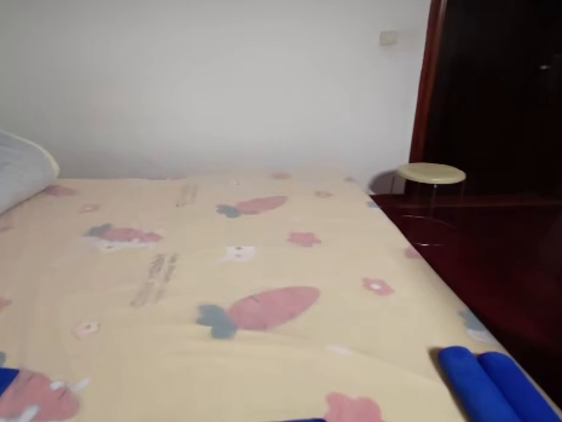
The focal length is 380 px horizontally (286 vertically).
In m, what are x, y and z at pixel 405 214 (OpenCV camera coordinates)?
(0.740, 0.005, 2.502)

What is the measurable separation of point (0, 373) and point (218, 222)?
0.74 meters

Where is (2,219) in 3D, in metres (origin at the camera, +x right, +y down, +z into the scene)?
(-1.069, 0.050, 1.329)

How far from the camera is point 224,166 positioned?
171.5cm

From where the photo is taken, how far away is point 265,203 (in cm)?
144.2

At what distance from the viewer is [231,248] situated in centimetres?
114.0

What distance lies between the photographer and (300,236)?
1205 mm

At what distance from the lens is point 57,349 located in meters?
0.77

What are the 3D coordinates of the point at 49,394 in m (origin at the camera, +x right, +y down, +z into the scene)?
(-0.407, 0.419, 0.683)

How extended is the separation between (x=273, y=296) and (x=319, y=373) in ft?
0.79

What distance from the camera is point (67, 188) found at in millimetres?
1595

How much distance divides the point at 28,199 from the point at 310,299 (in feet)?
4.25

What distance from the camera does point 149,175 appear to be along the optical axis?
167.7 cm

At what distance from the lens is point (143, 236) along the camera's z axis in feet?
3.91

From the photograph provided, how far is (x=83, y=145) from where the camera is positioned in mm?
1700
